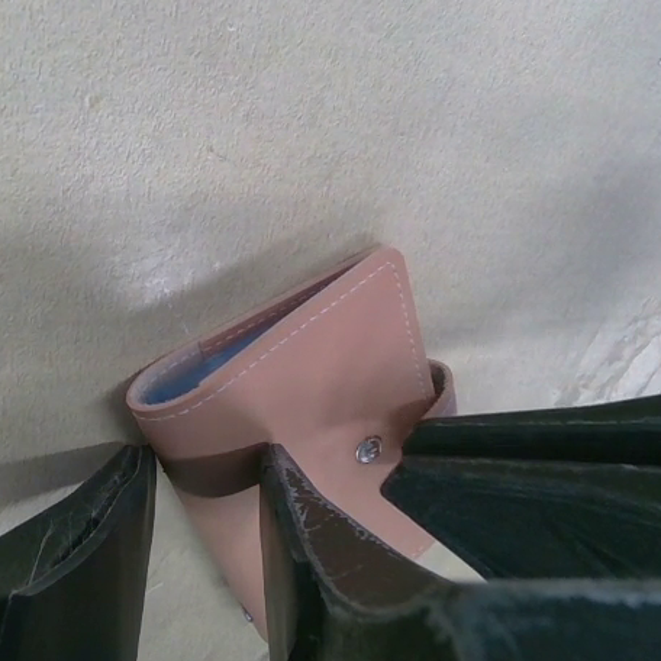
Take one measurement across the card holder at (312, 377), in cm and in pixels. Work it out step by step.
Actual span ≈ 7.9 cm
Edges: (187, 511), (448, 373)
Apparent span = √((448 − 187)² + (511 − 373)²) = 295 px
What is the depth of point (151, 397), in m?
0.14
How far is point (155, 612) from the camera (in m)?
0.18
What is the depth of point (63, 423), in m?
0.14
